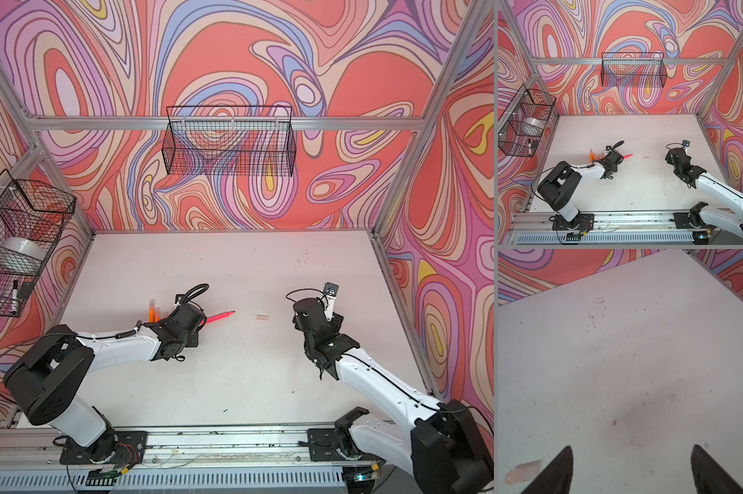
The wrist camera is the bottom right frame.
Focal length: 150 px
The gripper needs to line up with the loose pen cap at x=523, y=473; what side-to-side move does that take? Use m. Return JSON. Positive means left. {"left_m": 0.138}
Would a 0.1 metres advance of the TCP along its approach vector fall short of the loose pen cap at x=523, y=473? Return JSON. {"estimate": false}
Identify whether the end effector should move up or down in the wrist image to point at the loose pen cap at x=523, y=473. Return JSON. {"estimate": "down"}
